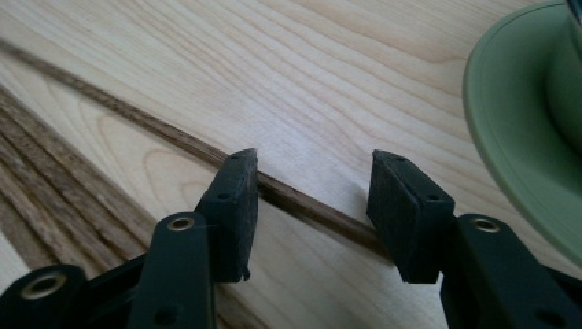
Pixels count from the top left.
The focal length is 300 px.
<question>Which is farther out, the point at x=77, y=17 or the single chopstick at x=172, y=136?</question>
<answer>From the camera's viewpoint, the farther of the point at x=77, y=17 and the single chopstick at x=172, y=136 is the point at x=77, y=17.</answer>
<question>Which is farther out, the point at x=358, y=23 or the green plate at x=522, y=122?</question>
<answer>From the camera's viewpoint, the farther of the point at x=358, y=23 and the green plate at x=522, y=122 is the point at x=358, y=23.</answer>
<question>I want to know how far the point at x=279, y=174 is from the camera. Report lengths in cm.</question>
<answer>The estimated depth of the point at x=279, y=174 from the camera is 11.5 cm.</answer>
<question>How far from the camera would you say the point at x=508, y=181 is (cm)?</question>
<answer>The estimated depth of the point at x=508, y=181 from the camera is 11.1 cm.</answer>
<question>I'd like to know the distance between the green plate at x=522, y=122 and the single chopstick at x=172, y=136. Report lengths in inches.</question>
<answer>The actual distance between the green plate at x=522, y=122 and the single chopstick at x=172, y=136 is close to 5.7 in.</answer>
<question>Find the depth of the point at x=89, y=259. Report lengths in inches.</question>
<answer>Looking through the camera, the point at x=89, y=259 is about 3.9 in away.</answer>
